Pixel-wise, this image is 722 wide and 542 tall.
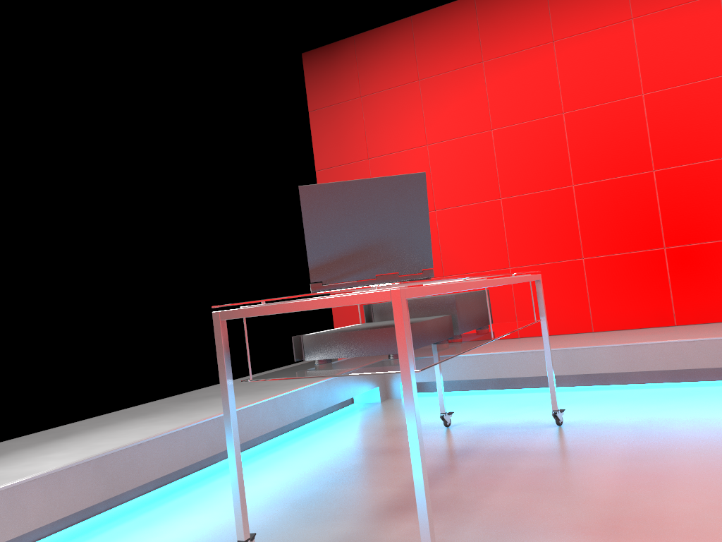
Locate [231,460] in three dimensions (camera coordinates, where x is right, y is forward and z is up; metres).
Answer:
(-0.34, 1.64, -0.50)

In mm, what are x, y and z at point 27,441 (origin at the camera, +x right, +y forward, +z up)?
(-1352, 2537, -691)

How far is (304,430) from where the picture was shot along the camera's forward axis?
3.35 metres

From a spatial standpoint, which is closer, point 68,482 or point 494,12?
point 68,482

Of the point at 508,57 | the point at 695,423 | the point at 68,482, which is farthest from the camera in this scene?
the point at 508,57

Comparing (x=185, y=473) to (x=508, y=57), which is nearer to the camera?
(x=185, y=473)

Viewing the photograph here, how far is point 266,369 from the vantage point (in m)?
4.25

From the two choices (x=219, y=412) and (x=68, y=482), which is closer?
(x=68, y=482)

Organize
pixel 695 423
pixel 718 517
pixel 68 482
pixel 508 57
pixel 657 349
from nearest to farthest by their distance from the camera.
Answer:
pixel 718 517 < pixel 68 482 < pixel 695 423 < pixel 657 349 < pixel 508 57

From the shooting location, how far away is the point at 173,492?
2.45 m

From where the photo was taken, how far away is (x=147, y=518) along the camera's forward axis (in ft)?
7.07

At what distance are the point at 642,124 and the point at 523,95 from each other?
81cm

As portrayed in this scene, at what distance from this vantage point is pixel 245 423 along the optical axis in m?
2.76

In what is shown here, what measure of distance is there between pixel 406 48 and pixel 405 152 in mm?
790

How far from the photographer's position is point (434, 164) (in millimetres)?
4693

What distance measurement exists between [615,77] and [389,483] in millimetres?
3181

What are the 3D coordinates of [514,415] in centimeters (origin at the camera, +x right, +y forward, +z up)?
(76, 309, -71)

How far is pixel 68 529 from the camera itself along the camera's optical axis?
2.14 m

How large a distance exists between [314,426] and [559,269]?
2028mm

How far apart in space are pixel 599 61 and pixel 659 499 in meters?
3.22

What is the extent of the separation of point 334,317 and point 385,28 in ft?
7.60

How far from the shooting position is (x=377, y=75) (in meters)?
4.90

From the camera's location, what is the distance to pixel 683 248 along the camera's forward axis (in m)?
3.94
